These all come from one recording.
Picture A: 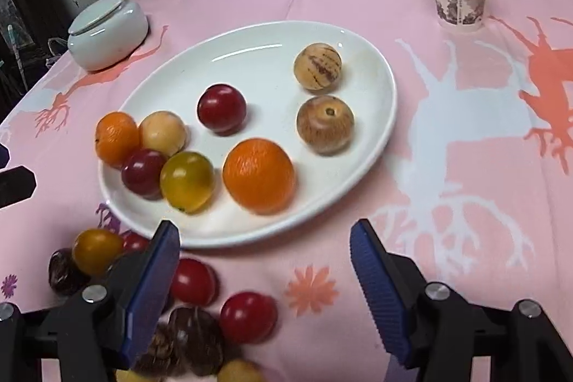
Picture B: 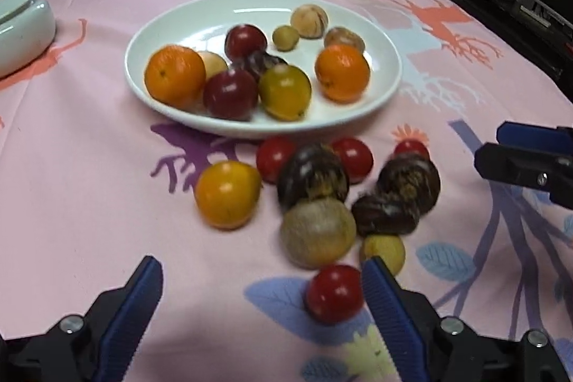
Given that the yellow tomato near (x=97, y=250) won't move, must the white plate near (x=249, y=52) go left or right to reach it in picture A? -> left
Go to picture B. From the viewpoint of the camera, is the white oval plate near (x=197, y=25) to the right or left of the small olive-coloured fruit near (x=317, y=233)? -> left
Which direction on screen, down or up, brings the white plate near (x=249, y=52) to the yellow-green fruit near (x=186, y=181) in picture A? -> down
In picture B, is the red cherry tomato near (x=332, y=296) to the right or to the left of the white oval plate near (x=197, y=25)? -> right
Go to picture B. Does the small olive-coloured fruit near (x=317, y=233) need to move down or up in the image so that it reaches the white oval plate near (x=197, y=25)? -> up
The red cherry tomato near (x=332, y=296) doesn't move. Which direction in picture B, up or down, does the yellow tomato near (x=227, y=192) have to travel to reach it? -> down
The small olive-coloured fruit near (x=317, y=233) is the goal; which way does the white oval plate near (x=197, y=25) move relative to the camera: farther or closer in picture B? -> closer
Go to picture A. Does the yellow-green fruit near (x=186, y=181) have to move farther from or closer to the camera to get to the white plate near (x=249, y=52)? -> farther
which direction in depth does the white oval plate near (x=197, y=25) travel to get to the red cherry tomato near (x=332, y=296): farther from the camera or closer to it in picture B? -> closer
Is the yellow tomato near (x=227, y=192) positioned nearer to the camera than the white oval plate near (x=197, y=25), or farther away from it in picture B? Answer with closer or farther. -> closer
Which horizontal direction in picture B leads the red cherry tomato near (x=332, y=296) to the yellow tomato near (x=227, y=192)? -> left
